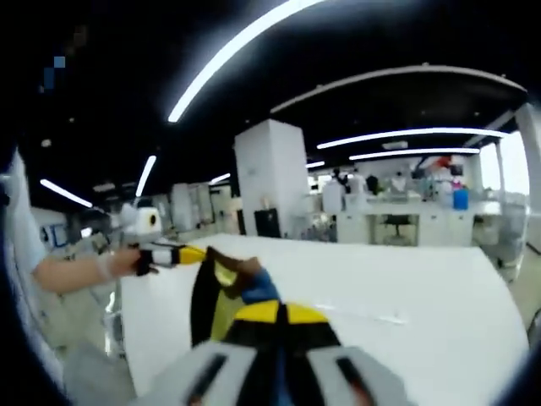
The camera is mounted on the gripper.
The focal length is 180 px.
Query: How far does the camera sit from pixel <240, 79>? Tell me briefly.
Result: Looking through the camera, pixel <240, 79> is about 185.9 centimetres away.
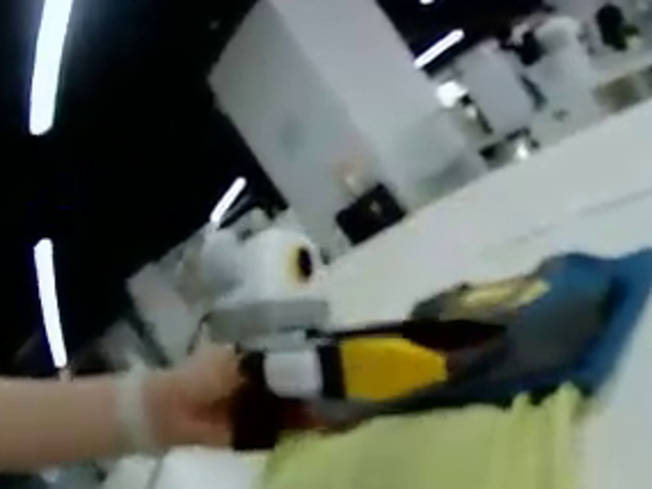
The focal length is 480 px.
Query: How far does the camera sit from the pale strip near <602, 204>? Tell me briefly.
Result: Looking through the camera, the pale strip near <602, 204> is about 46.8 centimetres away.
